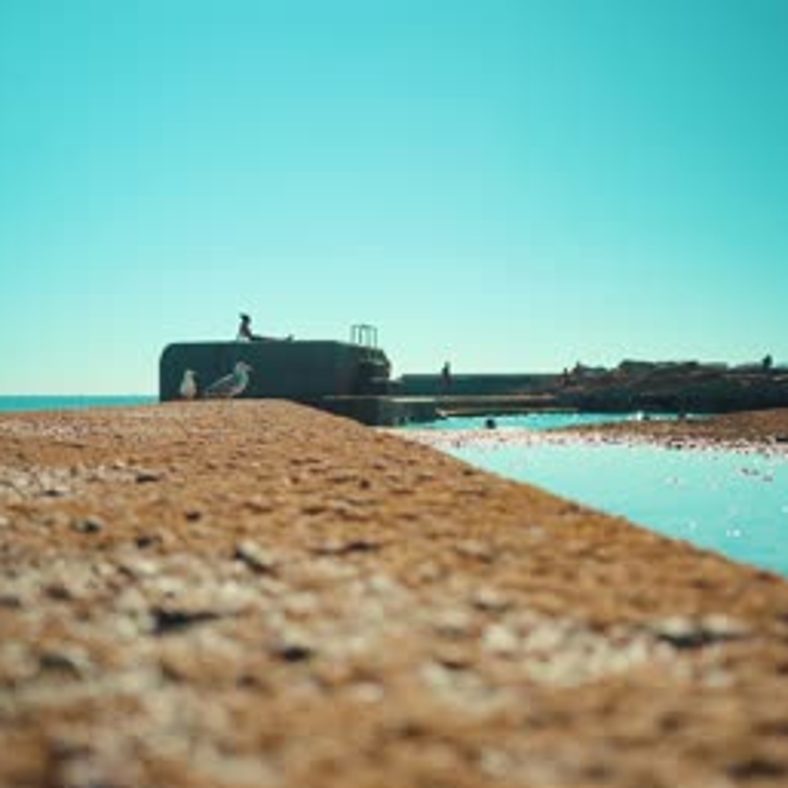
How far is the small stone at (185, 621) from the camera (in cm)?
392.4
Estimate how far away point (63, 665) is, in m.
3.316
